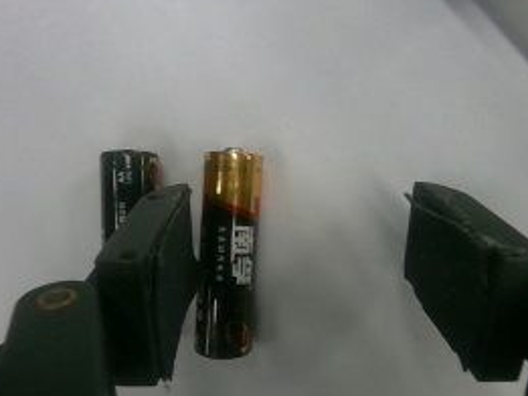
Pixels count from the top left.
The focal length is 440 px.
Where along the depth axis is the battery at (231, 164), counting from the camera (inches)? Tell me briefly.
4.0 inches or so.

What gripper opening do I need for the battery at (231, 164) (inches)? Answer in a sentence.
My estimate is 0.5 inches.

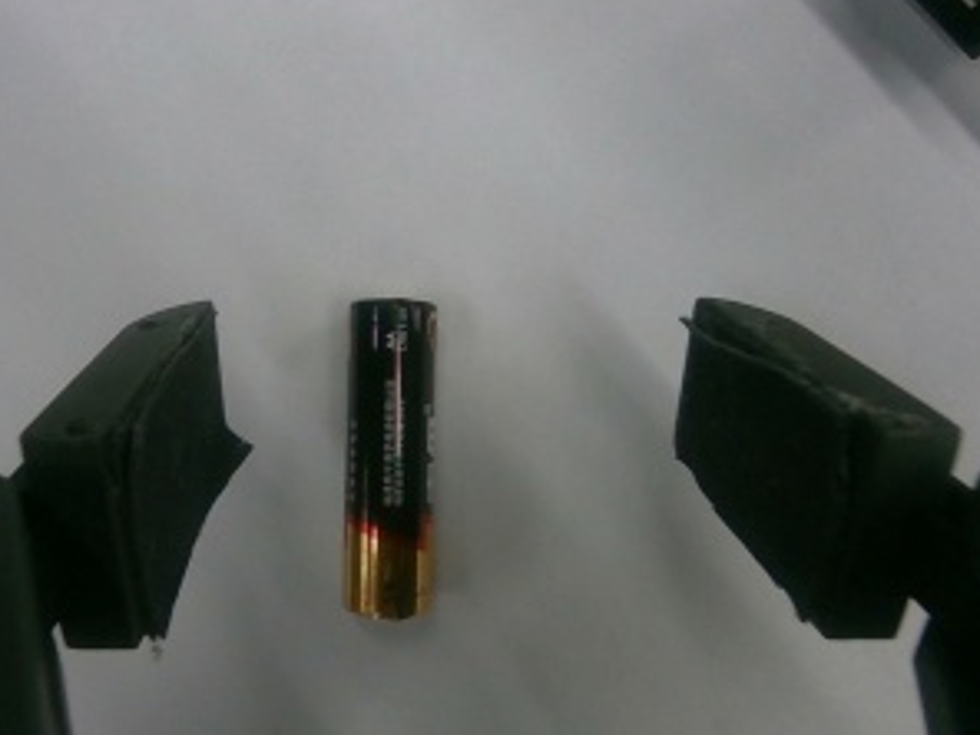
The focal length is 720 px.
Where along the depth axis is the battery at (389, 538), counting from the camera (inches)? Tell me briefly.
4.4 inches or so.

